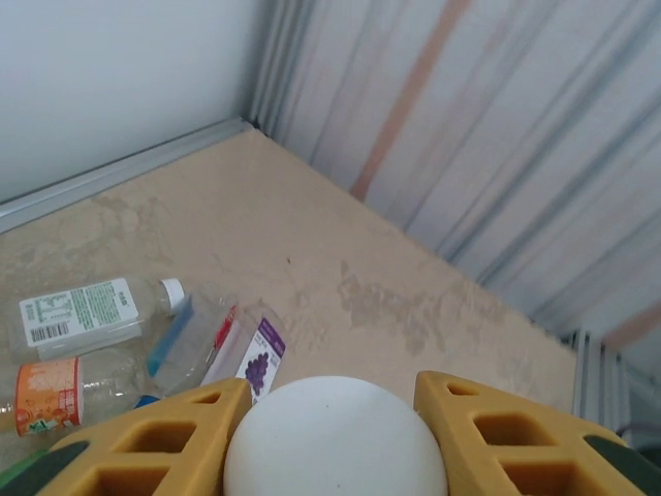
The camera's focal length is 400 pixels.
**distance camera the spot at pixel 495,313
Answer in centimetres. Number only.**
66.1

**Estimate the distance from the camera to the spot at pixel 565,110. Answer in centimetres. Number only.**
56.6

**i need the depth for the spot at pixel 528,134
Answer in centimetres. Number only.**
60.6

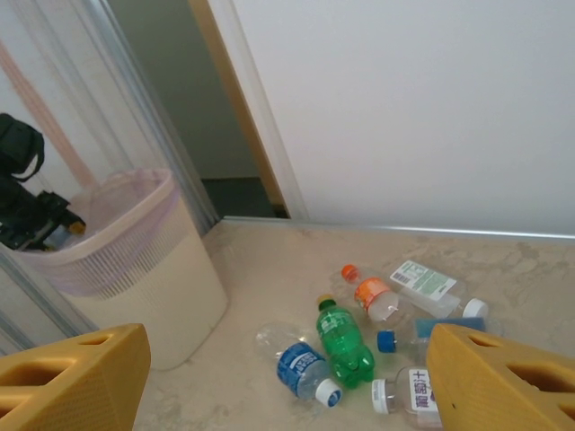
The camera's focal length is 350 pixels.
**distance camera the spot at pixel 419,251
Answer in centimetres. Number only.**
68.5

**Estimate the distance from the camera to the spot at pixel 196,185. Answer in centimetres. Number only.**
104.3

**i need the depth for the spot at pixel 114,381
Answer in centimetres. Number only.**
7.8

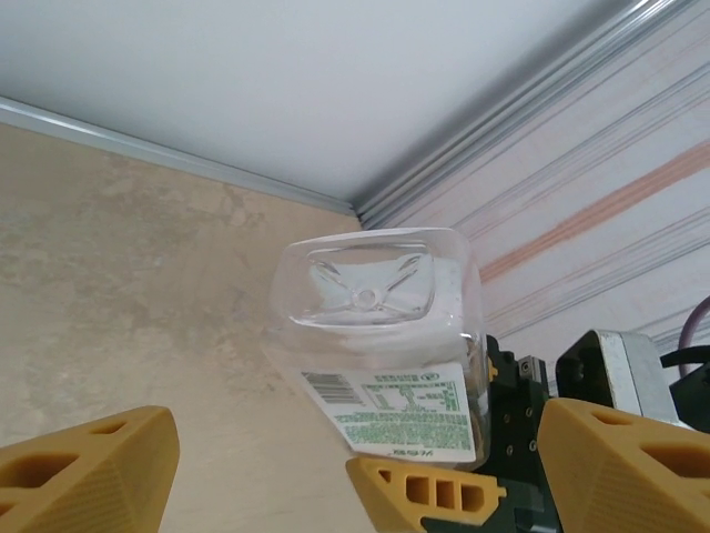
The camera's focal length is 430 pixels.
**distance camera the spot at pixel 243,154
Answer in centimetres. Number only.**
78.0

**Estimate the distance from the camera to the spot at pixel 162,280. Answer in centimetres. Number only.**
50.9

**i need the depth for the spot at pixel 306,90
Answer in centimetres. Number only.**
69.8

